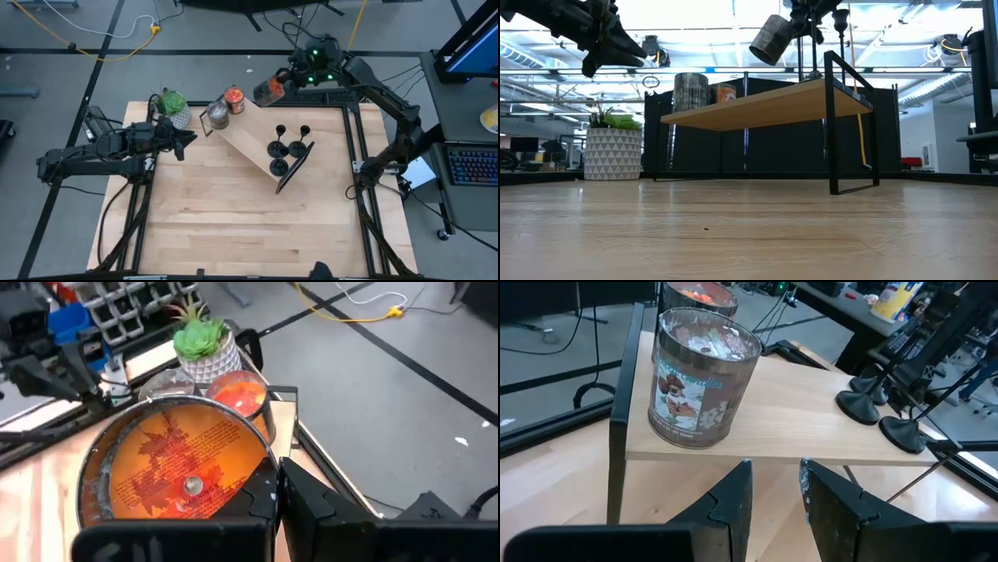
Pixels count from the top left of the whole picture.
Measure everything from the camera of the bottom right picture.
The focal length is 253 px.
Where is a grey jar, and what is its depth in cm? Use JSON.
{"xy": [702, 375], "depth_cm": 16.5}
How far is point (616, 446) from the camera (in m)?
0.178
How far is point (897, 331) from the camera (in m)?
1.008
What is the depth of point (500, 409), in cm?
125.2
